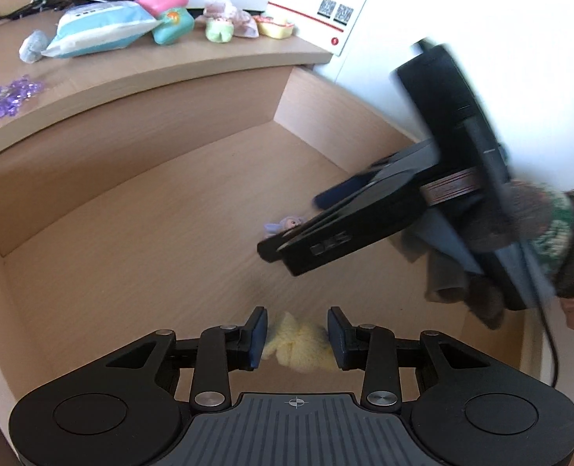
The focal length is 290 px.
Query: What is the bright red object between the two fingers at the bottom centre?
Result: The object between those fingers isn't bright red; it is pale yellow.
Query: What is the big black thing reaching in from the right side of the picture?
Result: It looks like a second black robot gripper, partly blurred.
Query: What is the depth value of pixel (499, 66)? No need to be exact.
Result: 23 cm or so.
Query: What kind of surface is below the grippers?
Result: They are over the flat, light brown bottom of what looks like an open wooden drawer.
